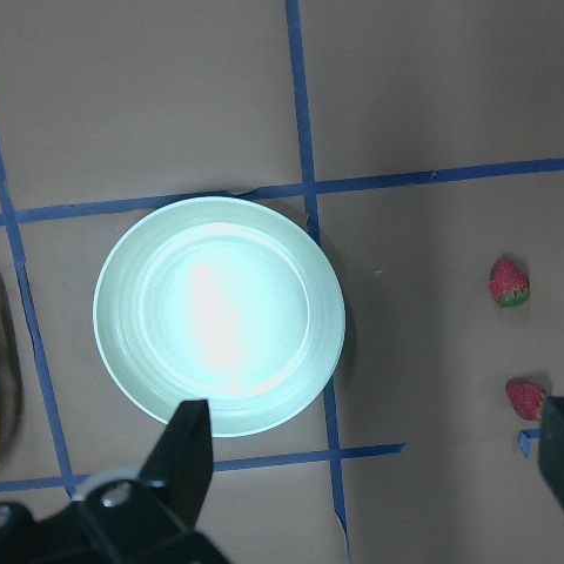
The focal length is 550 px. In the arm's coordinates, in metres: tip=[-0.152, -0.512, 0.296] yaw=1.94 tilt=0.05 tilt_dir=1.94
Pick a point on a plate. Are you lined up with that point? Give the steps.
Plate: pixel (220, 300)
Where the gripper would land: (338, 252)
Offset right in the image ≈ -0.098 m
Offset up in the image ≈ -0.036 m
Image right, in the arm's axes = (cos(yaw), sin(yaw)) = (cos(1.94), sin(1.94)) = (-0.361, 0.933)
Image up, in the arm's axes = (-sin(yaw), cos(yaw)) = (-0.933, -0.361)
Move = offset right * image right + offset up * image up = -0.098 * (-0.361, 0.933) + (-0.036) * (-0.933, -0.361) = (0.069, -0.078) m
Goal = tip + move = (-0.152, -0.512) + (0.069, -0.078) = (-0.083, -0.590) m
Distance to move = sqrt(0.069^2 + (-0.078)^2) = 0.104 m
Lined up (within 0.02 m)? 0.104 >= 0.02, so no
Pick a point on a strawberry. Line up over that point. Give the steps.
Strawberry: pixel (509, 282)
Where the gripper would land: (338, 252)
Offset right in the image ≈ 0.137 m
Offset up in the image ≈ -0.024 m
Image right, in the arm's axes = (cos(yaw), sin(yaw)) = (cos(1.94), sin(1.94)) = (-0.361, 0.933)
Image up, in the arm's axes = (-sin(yaw), cos(yaw)) = (-0.933, -0.361)
Move = offset right * image right + offset up * image up = 0.137 * (-0.361, 0.933) + (-0.024) * (-0.933, -0.361) = (-0.027, 0.136) m
Goal = tip + move = (-0.152, -0.512) + (-0.027, 0.136) = (-0.179, -0.376) m
Distance to move = sqrt((-0.027)^2 + 0.136^2) = 0.139 m
Lined up to begin with (within 0.02 m)? 0.139 >= 0.02, so no
